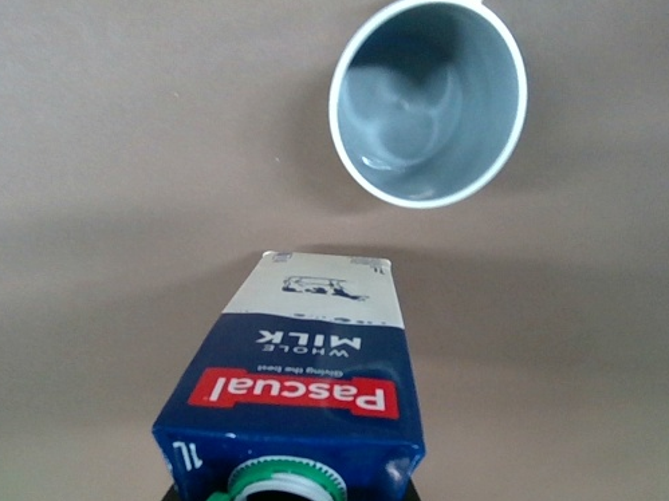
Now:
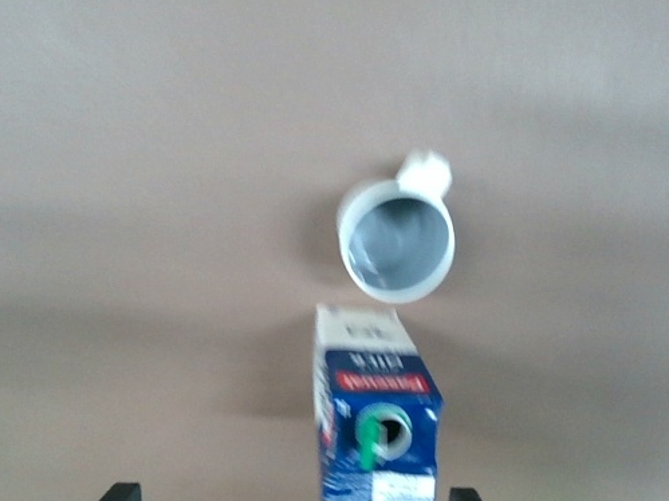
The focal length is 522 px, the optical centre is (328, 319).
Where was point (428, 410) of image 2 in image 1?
moved
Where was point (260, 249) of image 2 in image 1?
[231, 182]
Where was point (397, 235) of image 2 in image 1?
[426, 106]
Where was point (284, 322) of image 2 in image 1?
hidden
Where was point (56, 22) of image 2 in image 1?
out of view
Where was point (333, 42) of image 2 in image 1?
out of view
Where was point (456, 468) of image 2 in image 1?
[581, 424]
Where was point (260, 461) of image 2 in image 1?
hidden
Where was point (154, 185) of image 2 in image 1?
[58, 127]
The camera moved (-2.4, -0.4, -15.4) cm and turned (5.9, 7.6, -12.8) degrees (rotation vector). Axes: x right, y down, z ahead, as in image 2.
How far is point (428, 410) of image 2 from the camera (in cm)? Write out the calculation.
Match in image 1: it moved, so can't triangulate
Depth ≈ 32.7 cm
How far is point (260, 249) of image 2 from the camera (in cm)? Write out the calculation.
Match in image 1: (231, 182)
Lens distortion: small
With the camera's turn undone = (231, 182) rotated by (-5.9, -7.6, 12.8) degrees = (188, 209)
Disparity in x = 188 - 260 = -72 px
Pixels from centre = 188 - 328 = -140 px
Depth = (focal length * move right - pixels from centre * move ahead) / disparity = (522 * (-2.4) - (-140) * (-15.4)) / (-72) = (-1252.8 - 2156) / (-72) = -3408.8 / (-72) = 47.3 cm
